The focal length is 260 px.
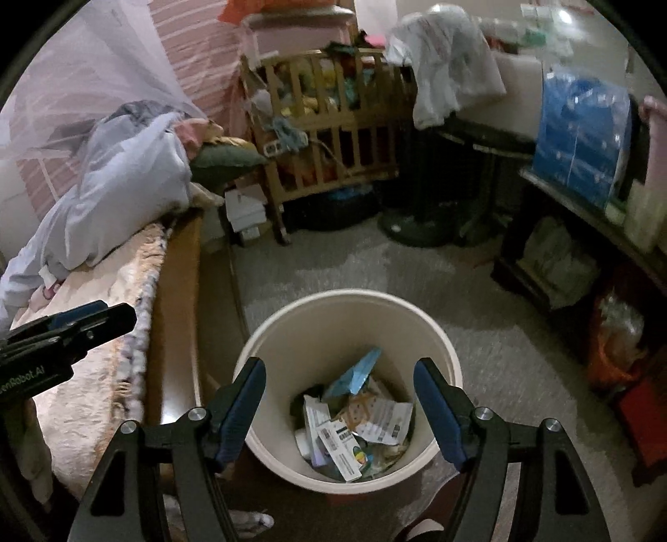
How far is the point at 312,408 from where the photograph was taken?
1.334ft

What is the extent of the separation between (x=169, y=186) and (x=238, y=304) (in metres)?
0.424

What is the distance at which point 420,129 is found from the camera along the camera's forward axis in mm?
789

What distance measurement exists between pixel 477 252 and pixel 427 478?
0.888m

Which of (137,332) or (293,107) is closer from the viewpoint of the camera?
(137,332)

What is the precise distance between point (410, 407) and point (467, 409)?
1.188 feet

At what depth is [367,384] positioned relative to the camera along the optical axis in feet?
1.468

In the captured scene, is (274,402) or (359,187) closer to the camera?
(274,402)

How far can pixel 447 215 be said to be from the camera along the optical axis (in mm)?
1106

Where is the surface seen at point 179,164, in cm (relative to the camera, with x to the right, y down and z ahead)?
(-28.6, -24.0, 36.5)

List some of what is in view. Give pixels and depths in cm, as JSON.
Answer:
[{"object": "grey floor", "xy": [479, 308], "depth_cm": 76.8}, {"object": "white box", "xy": [340, 448], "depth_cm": 34.1}, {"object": "blue wrapper", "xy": [354, 373], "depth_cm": 39.1}, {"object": "bin", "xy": [271, 341], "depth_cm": 34.1}, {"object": "wooden crib", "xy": [333, 124], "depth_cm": 87.3}]

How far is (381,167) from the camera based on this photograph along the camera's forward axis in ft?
3.523

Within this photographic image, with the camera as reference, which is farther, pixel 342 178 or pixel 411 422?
pixel 342 178

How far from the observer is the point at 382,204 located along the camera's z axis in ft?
3.872

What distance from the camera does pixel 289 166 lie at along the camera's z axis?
0.959 m

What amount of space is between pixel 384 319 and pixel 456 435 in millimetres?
312

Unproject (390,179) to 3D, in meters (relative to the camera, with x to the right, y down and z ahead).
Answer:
(0.261, -0.550, 1.119)

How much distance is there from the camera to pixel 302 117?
0.815m
